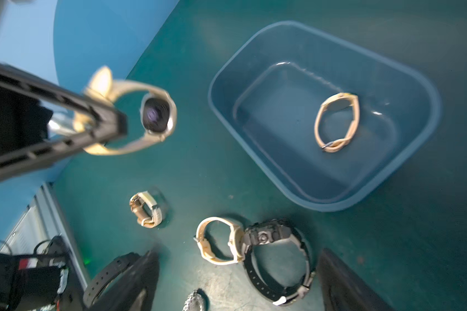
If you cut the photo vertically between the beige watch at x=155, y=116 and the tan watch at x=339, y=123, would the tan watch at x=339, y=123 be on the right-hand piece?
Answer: yes
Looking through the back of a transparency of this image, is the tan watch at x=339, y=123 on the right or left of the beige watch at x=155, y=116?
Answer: left
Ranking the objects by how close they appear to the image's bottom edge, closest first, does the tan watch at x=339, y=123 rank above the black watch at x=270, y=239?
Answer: no
